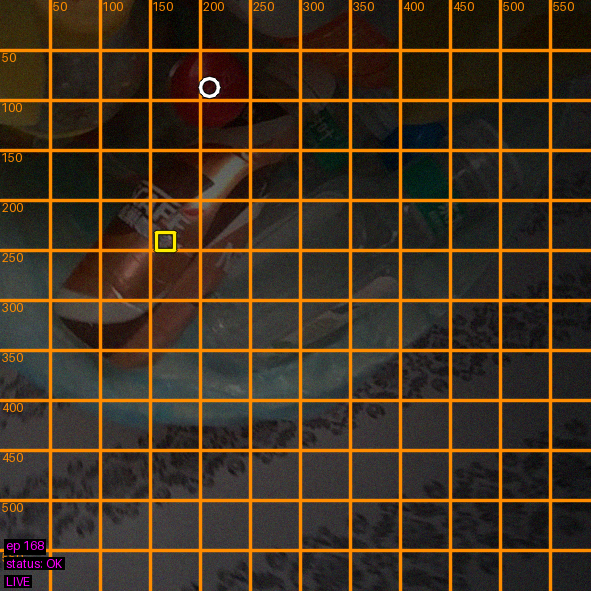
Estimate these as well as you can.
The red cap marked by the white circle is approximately 3.1cm in width.
